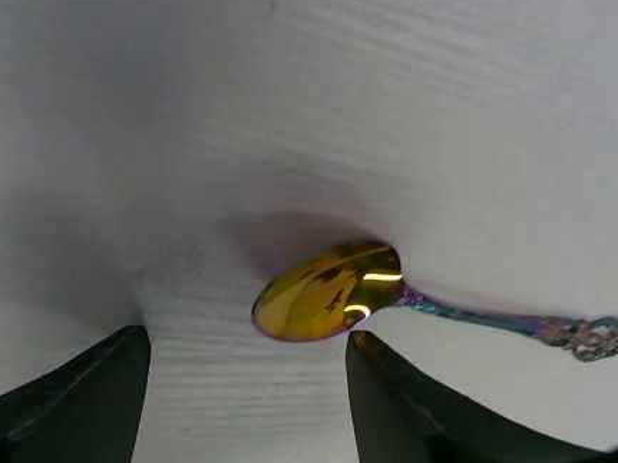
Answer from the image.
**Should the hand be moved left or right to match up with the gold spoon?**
right

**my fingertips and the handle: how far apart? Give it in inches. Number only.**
5.6

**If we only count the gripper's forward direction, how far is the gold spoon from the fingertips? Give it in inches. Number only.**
0.3

